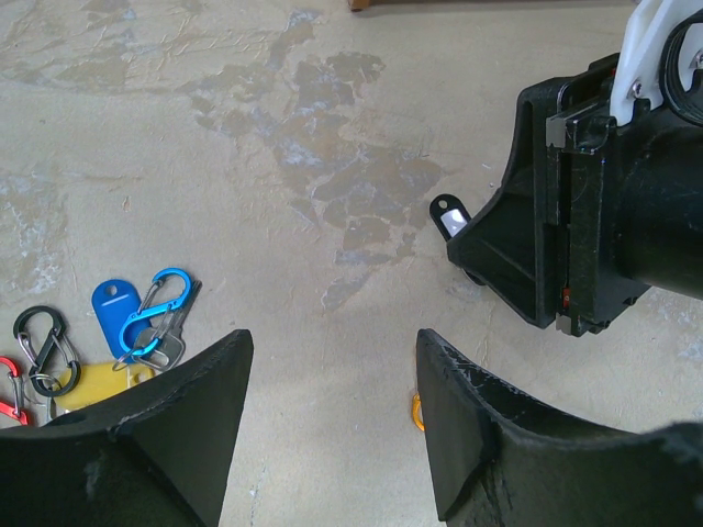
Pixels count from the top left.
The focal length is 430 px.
> Relative to the blue tag at 115,301, is steering to the right a move away from or toward it?
away from
> To drag the blue tag at 115,301 toward the middle of the image, which side of it do you hold, right or left?
right
